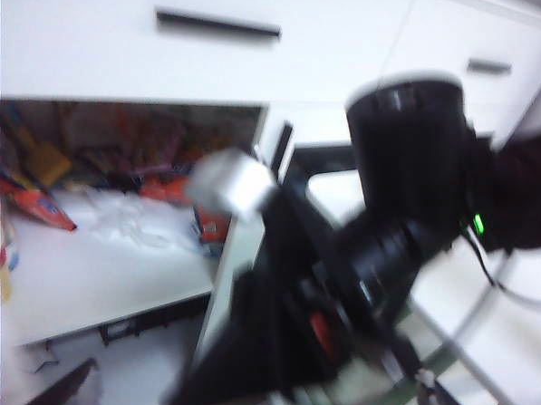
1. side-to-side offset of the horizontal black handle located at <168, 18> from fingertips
Left 12.3 cm
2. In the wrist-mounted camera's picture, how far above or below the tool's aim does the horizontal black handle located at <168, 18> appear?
Up 5.1 cm
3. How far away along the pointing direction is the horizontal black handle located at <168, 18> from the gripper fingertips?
38.9 cm
